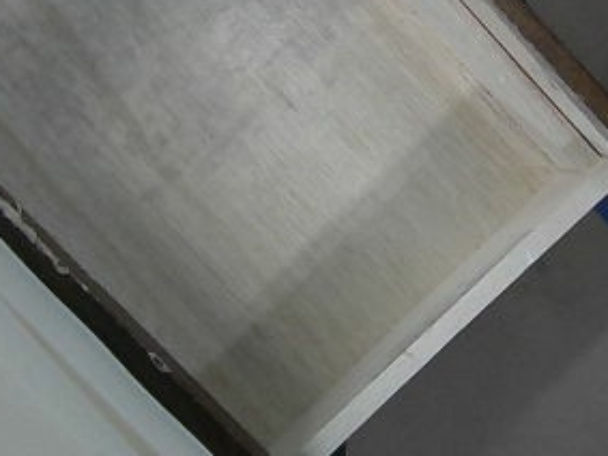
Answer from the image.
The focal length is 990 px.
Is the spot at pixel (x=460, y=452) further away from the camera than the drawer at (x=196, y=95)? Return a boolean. true
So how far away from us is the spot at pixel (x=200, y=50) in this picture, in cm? 41.8 cm
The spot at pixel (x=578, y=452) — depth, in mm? 549 mm
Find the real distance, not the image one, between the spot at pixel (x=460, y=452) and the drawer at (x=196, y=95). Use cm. 26.2 cm
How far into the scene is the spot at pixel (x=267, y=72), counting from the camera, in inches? 16.5 in
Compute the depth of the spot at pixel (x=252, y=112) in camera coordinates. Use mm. 420 mm
